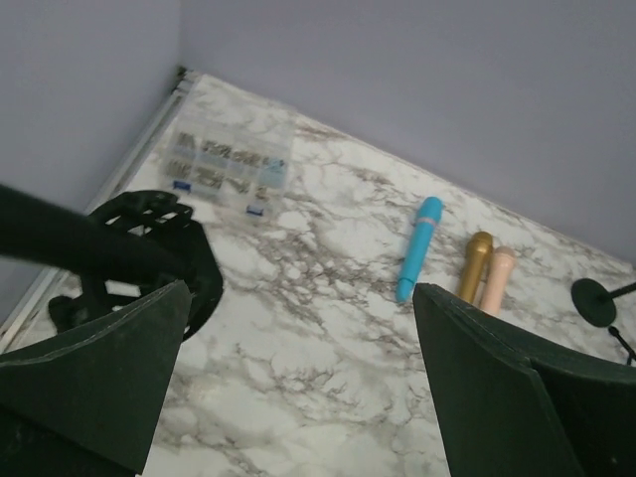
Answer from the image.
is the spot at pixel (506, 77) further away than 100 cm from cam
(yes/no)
No

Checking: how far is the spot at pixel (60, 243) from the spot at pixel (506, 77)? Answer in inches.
About 27.4 in, straight-line.

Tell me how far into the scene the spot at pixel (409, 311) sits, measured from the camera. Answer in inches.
I'd estimate 26.5 in.

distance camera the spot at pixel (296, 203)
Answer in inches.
The depth is 27.6 in.

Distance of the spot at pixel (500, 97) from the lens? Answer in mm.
It's about 684 mm away.

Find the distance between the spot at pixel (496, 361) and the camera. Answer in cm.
7.9 cm, roughly.

